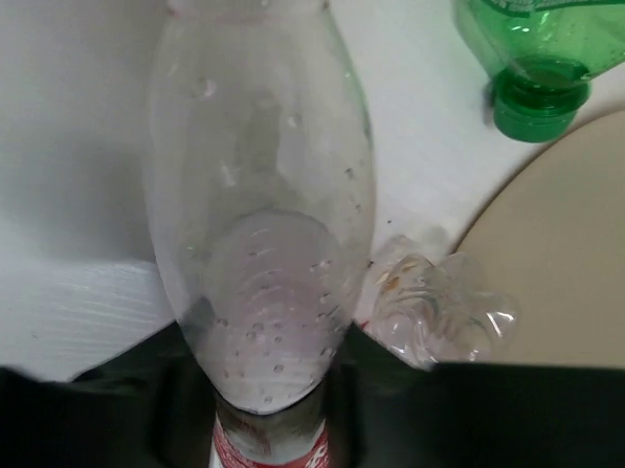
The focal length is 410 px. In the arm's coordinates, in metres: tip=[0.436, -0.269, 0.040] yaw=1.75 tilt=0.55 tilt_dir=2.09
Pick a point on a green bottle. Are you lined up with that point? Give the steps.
Green bottle: pixel (542, 49)
Going straight down, the gripper lands at: (247, 266)
Offset right in the picture ≈ 0.093 m
Offset up in the picture ≈ 0.076 m
Picture right, in the arm's axes = (cos(yaw), sin(yaw)) = (cos(1.75), sin(1.75)) = (-0.178, 0.984)
Picture up, in the arm's axes = (-sin(yaw), cos(yaw)) = (-0.984, -0.178)
Move = offset right × picture right + offset up × picture up = 0.093 × (-0.178, 0.984) + 0.076 × (-0.984, -0.178) = (-0.091, 0.078) m
Target = tip + move = (0.436, -0.269) + (-0.091, 0.078) = (0.345, -0.191) m
Distance to move = √((-0.091)² + 0.078²) = 0.120 m
Lined up (within 0.02 m)? 0.120 ≥ 0.02, so no
